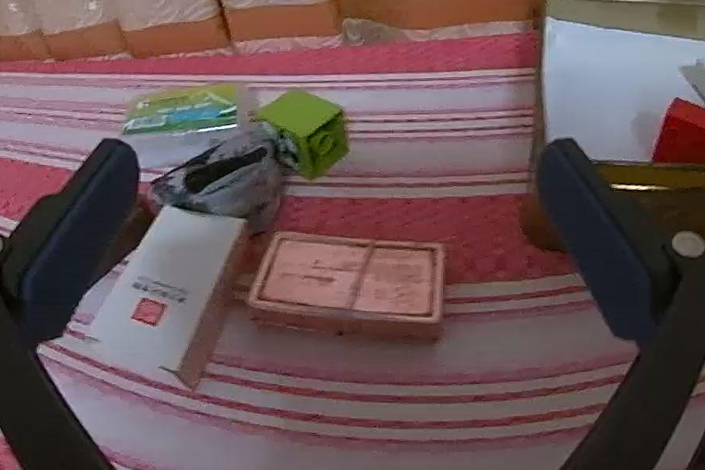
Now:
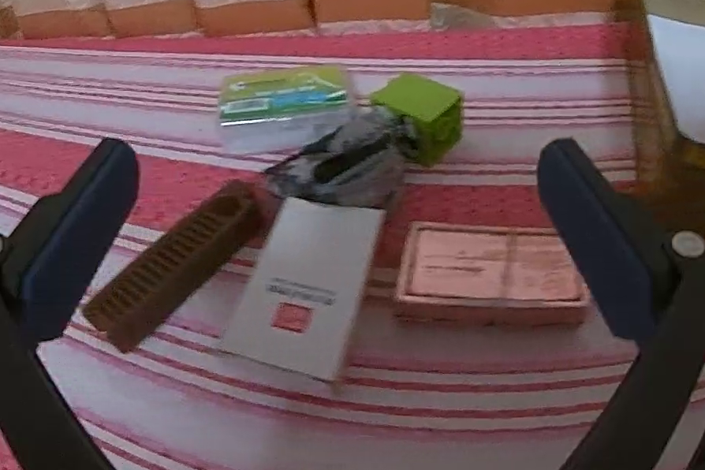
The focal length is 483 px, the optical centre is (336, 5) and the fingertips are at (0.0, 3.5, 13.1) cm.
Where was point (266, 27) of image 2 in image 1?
[186, 47]
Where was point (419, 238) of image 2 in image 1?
[280, 247]
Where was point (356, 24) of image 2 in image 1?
[269, 42]
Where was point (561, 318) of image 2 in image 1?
[411, 333]
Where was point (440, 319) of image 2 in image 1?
[292, 325]
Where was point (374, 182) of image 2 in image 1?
[244, 193]
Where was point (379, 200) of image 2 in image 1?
[249, 210]
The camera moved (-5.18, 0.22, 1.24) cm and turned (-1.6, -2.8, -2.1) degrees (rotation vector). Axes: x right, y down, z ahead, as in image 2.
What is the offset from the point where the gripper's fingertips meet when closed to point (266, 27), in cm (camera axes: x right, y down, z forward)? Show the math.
In image 1: (186, 47)
Lens distortion: too large to triangulate
Estimated depth: about 38.8 cm
Right of the camera = (x - centre x) * depth / focal length = (266 - 336) * 38.8 / 483 = -5.6 cm
Down from the camera = (y - centre y) * depth / focal length = (27 - 5) * 38.8 / 483 = 1.8 cm
From the fingertips = (right, down, depth) - fingertips = (-5.6, 1.8, 38.8) - (0.0, 3.5, 13.1) = (-5.6, -1.7, 25.7) cm
Would closing now pinch that exact spot? no
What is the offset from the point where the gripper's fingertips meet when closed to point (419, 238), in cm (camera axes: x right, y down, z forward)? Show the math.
In image 1: (280, 247)
Lens distortion: too large to triangulate
Estimated depth: about 17.7 cm
Right of the camera: about 3.4 cm
Down from the camera: about 9.4 cm
From the fingertips = (right, down, depth) - fingertips = (3.4, 9.4, 17.7) - (0.0, 3.5, 13.1) = (3.4, 5.9, 4.6) cm
Would closing now pinch that exact spot? no
